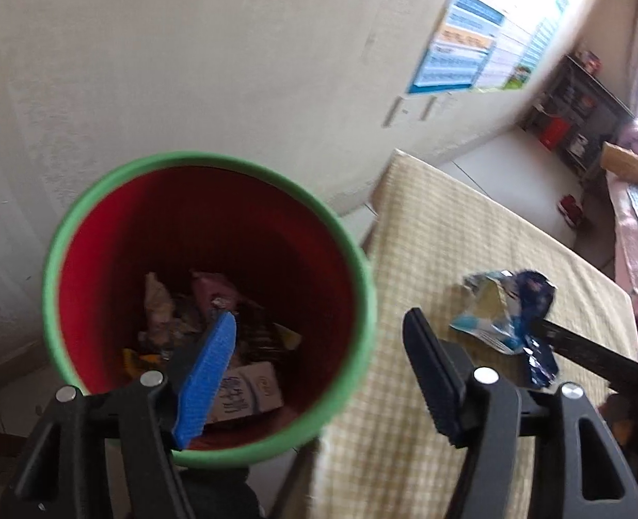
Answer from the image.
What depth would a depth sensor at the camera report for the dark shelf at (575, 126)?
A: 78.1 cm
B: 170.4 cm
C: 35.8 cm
B
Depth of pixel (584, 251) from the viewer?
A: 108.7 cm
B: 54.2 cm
A
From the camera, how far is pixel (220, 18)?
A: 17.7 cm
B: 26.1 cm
B
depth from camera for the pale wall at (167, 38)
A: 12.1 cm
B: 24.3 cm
B
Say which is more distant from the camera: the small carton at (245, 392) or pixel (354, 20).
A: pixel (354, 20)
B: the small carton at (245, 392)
A
